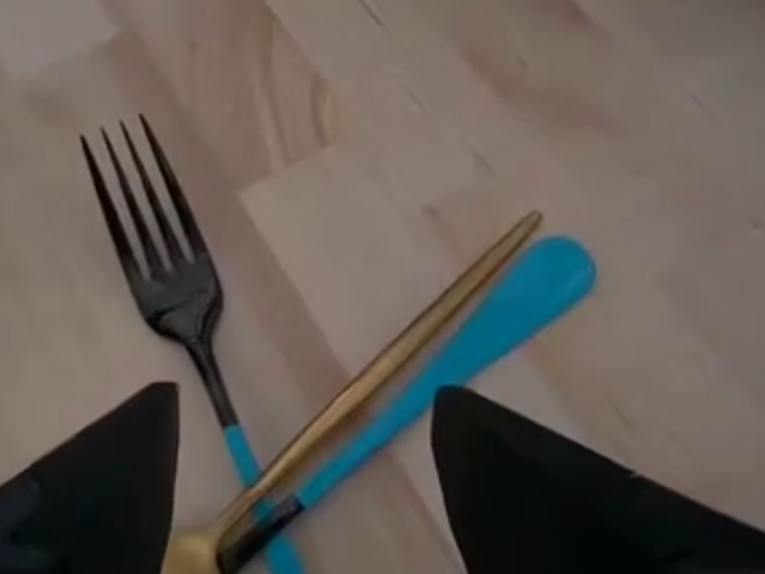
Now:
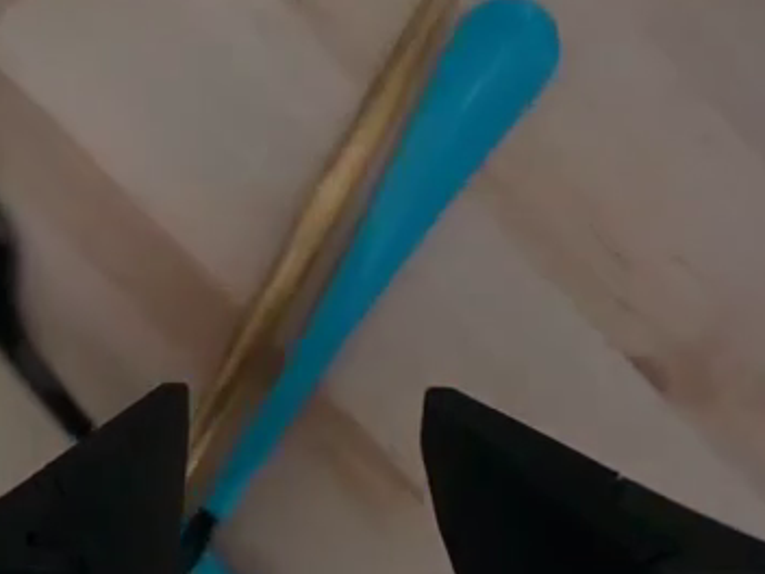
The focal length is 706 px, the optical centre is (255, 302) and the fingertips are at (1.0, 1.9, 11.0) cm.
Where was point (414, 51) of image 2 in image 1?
[498, 255]
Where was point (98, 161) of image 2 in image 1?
[287, 274]
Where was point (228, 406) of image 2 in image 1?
[326, 438]
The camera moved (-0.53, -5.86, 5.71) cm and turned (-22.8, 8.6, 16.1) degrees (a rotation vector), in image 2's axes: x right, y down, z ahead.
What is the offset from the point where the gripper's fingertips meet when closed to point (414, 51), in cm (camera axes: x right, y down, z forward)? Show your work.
In image 1: (498, 255)
Lens distortion: small
Without the rotation = (498, 255) rotated by (22.8, -8.6, -16.1) degrees = (342, -100)
Shift in y = -100 - 51 = -151 px
Pixels from centre = -100 - 302 = -402 px
Depth = (focal length * move down - pixels from centre * move ahead) / shift = (706 * (-5.86) - (-402) * 5.71) / (-151) = (-4137.16 - (-2295.42)) / (-151) = -1841.74 / (-151) = 12.2 cm
Right of the camera = (x - centre x) * depth / focal length = (414 - 255) * 12.2 / 706 = 2.7 cm
Down from the camera = (y - centre y) * depth / focal length = (51 - 302) * 12.2 / 706 = -4.3 cm
Offset = (right, down, depth) - fingertips = (2.7, -4.3, 12.2) - (1.0, 1.9, 11.0) = (1.7, -6.2, 1.2) cm
Would closing now pinch that exact spot? no
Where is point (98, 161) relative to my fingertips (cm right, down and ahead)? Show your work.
In image 1: (287, 274)
Lens distortion: small
Without the rotation = (287, 274) rotated by (22.8, -8.6, -16.1) degrees = (126, -19)
Shift in y = -19 - 161 = -180 px
Pixels from centre = -19 - 302 = -321 px
Depth = (focal length * move down - pixels from centre * move ahead) / shift = (706 * (-5.86) - (-321) * 5.71) / (-180) = (-4137.16 - (-1832.91)) / (-180) = -2304.25 / (-180) = 12.8 cm
Right of the camera = (x - centre x) * depth / focal length = (98 - 255) * 12.8 / 706 = -2.8 cm
Down from the camera = (y - centre y) * depth / focal length = (161 - 302) * 12.8 / 706 = -2.6 cm
Offset = (right, down, depth) - fingertips = (-2.8, -2.6, 12.8) - (1.0, 1.9, 11.0) = (-3.8, -4.5, 1.8) cm
Would closing now pinch that exact spot? no
